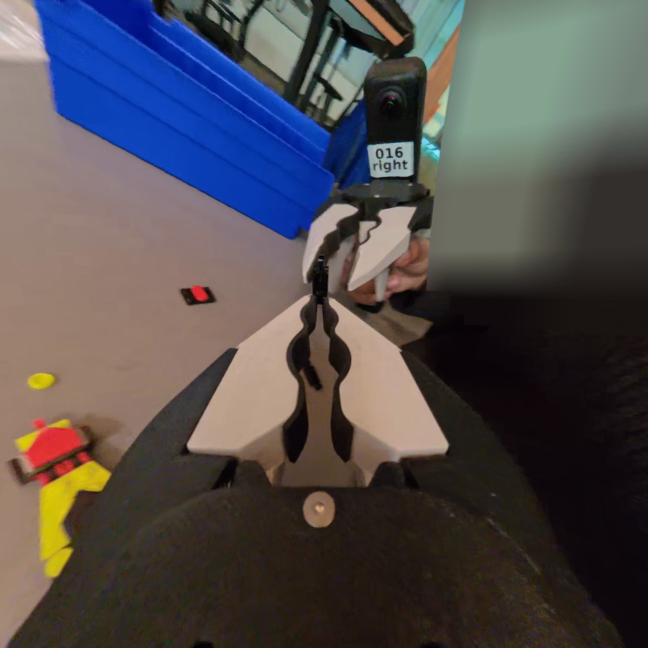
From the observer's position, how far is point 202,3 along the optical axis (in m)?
3.186

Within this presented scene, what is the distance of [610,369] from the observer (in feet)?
0.514

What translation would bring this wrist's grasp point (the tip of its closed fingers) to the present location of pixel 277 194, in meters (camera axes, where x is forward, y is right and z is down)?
(0.173, -0.056, -0.140)

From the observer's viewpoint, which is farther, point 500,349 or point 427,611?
point 500,349

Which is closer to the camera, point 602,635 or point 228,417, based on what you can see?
point 602,635

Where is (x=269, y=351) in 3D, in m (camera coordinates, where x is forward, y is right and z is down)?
(0.094, -0.019, 0.009)

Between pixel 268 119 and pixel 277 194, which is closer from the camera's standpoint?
pixel 277 194

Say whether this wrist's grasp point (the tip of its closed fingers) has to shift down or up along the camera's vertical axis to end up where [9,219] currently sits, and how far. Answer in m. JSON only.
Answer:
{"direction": "up", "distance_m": 0.056}

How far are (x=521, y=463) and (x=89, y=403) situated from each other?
254mm

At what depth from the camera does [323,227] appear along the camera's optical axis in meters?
0.196

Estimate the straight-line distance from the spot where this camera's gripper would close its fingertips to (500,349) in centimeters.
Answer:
16.9

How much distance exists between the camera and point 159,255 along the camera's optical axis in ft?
0.767

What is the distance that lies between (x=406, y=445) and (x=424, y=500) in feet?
0.048

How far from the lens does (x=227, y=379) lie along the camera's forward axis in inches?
3.26

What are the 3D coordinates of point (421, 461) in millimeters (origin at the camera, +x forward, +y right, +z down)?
(62, 22, 32)

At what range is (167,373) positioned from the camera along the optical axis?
177mm

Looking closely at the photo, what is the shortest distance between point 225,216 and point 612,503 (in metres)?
0.387

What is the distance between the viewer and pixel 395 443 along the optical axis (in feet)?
0.216

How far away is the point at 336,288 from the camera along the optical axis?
351 mm

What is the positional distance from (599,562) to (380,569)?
0.163m

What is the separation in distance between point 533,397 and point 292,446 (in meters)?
0.188

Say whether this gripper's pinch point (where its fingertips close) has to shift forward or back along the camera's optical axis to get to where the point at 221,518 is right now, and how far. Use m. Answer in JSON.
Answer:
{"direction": "back", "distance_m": 0.104}

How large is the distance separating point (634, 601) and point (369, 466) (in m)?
0.151

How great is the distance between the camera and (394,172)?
0.250 meters

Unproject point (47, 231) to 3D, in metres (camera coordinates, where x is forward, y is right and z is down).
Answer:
(0.193, -0.196, -0.066)

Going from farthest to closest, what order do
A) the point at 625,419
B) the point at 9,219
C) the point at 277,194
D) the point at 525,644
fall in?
the point at 277,194
the point at 9,219
the point at 625,419
the point at 525,644

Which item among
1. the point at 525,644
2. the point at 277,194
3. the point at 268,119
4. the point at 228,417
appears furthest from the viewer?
the point at 268,119
